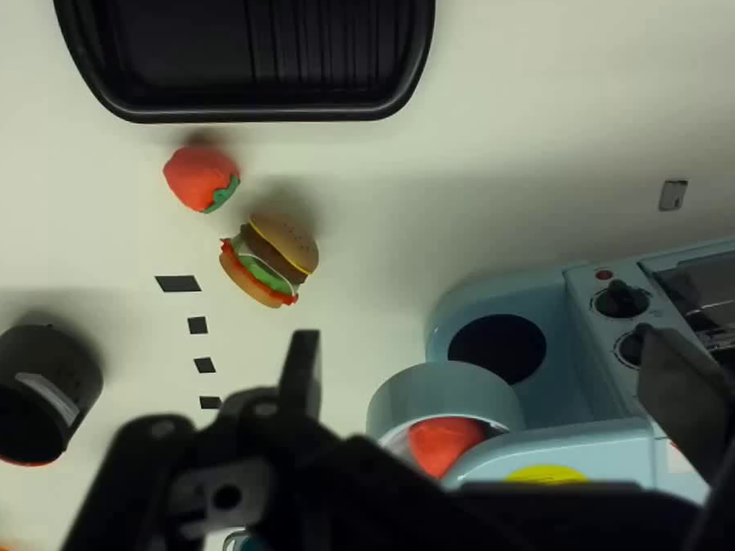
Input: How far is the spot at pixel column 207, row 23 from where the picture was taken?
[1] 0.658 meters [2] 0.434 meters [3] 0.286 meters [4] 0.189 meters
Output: [2] 0.434 meters
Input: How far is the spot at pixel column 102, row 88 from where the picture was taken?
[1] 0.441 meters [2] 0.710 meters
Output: [1] 0.441 meters
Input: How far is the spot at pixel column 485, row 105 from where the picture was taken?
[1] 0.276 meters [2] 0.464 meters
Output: [2] 0.464 meters
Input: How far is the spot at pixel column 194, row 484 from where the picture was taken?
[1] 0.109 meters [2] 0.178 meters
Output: [1] 0.109 meters
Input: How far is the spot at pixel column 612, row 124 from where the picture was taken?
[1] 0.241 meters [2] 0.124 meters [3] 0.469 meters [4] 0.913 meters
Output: [3] 0.469 meters
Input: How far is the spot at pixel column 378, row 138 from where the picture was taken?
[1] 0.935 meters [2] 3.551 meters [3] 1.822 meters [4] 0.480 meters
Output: [4] 0.480 meters
